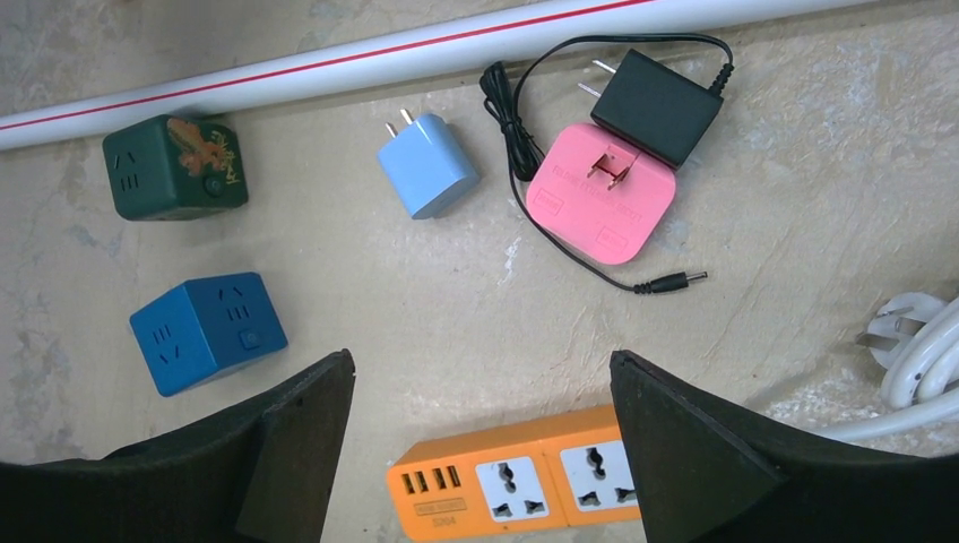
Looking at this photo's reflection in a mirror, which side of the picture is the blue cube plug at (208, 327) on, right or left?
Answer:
right
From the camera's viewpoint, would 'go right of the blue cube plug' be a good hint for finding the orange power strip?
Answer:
yes
